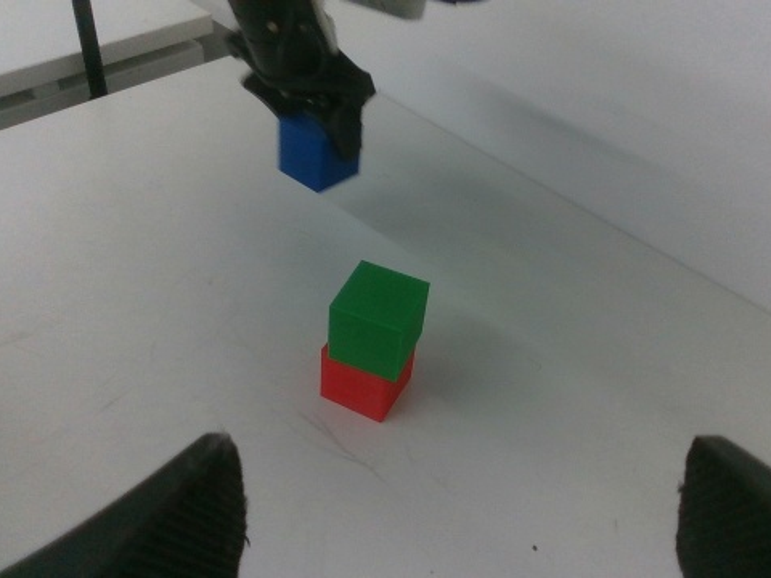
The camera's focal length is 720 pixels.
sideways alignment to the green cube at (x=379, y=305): 0.037 m left
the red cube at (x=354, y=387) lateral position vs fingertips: 0.057 m left
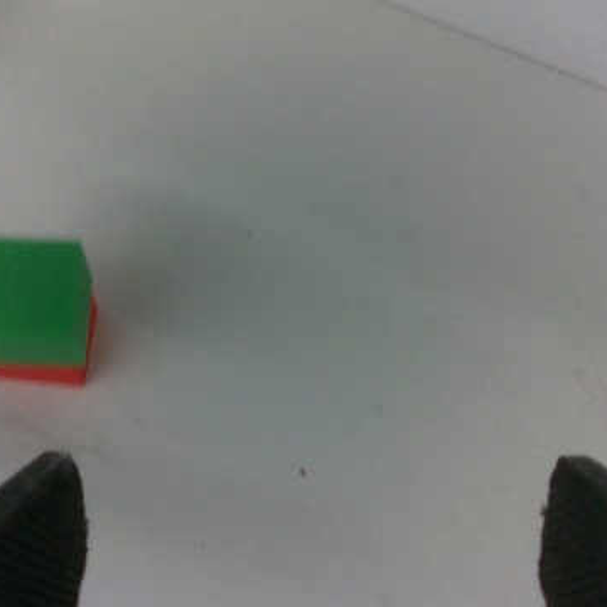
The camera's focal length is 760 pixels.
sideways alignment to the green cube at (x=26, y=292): 0.122 m left
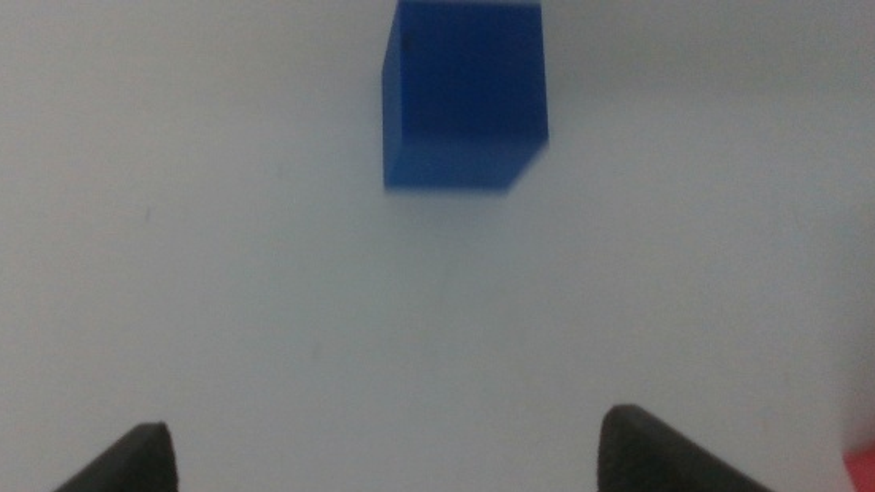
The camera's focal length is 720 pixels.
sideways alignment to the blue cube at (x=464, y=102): 0.027 m right
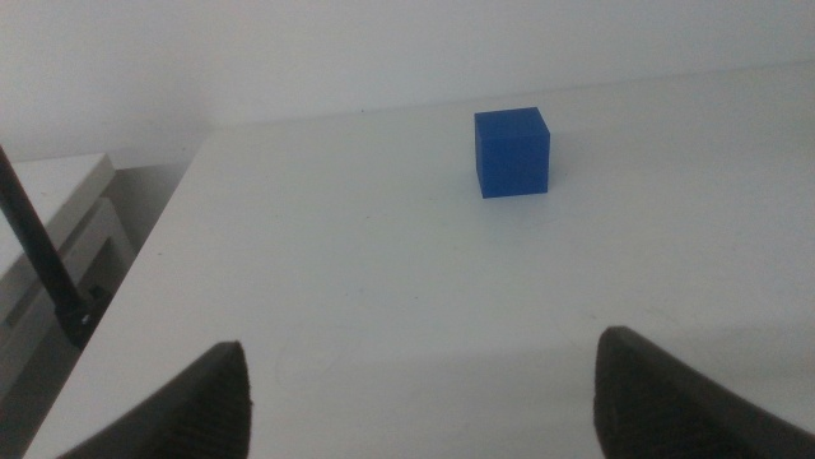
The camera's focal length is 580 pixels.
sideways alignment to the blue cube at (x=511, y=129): 0.074 m right
